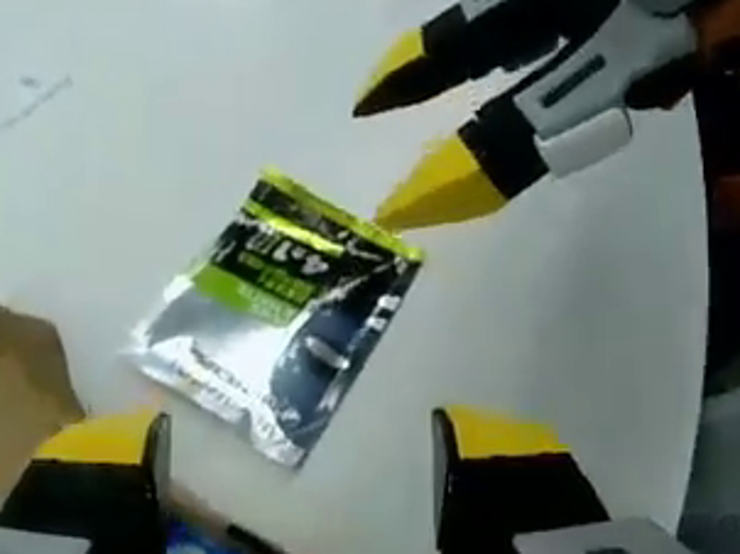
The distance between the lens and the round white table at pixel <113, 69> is 40.1 centimeters.
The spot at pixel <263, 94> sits 40.3 centimeters from the camera.
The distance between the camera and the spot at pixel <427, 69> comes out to 20.9 centimeters.
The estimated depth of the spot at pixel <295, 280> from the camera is 30.8 centimeters.
